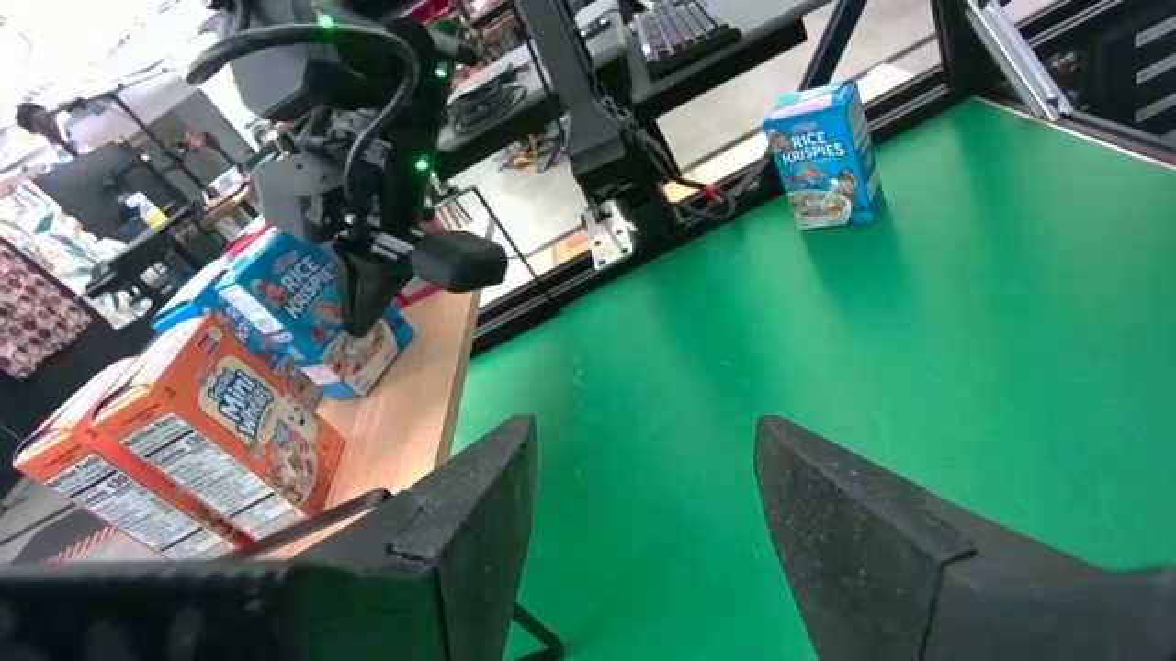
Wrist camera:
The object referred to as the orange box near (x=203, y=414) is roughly 12.7cm long.
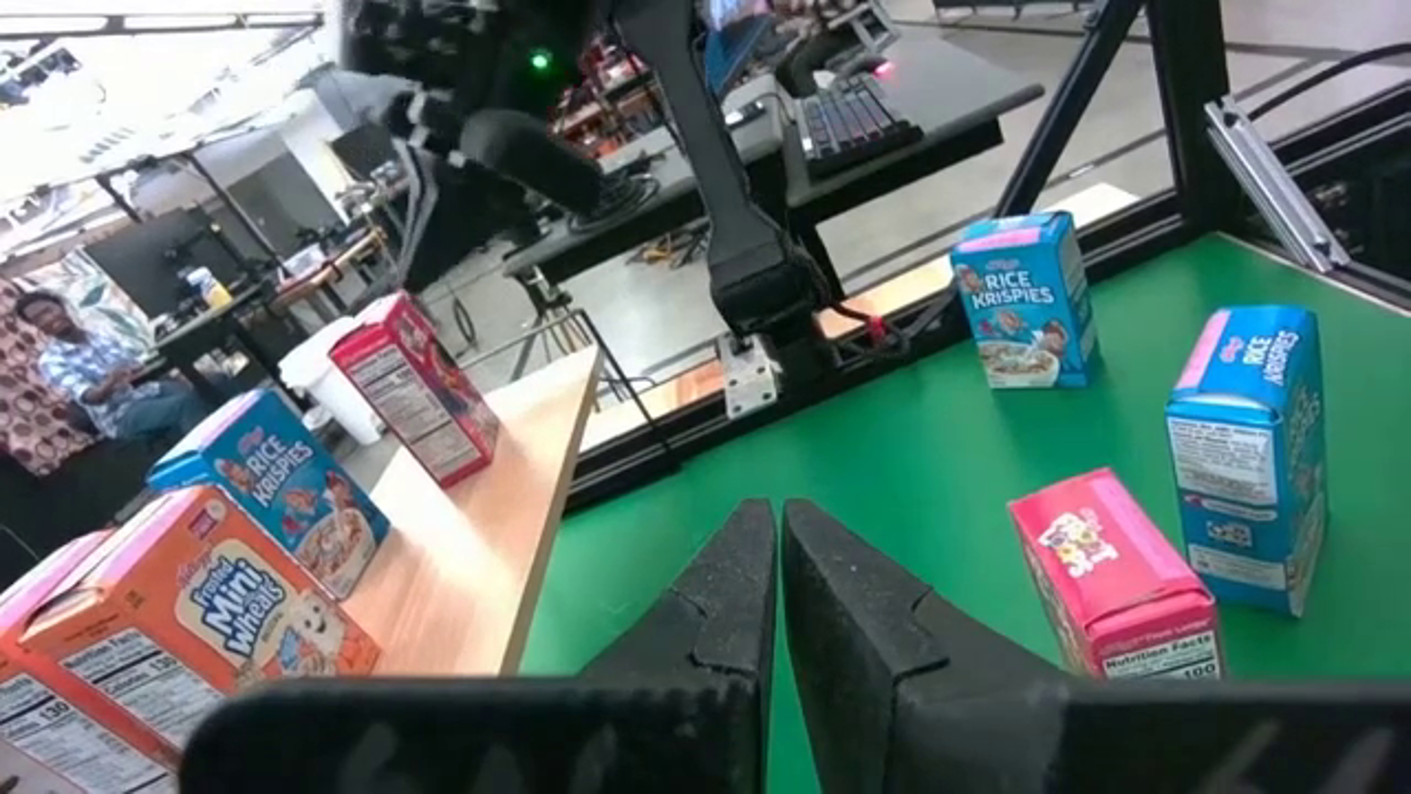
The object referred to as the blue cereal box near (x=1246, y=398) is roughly 13.7cm long.
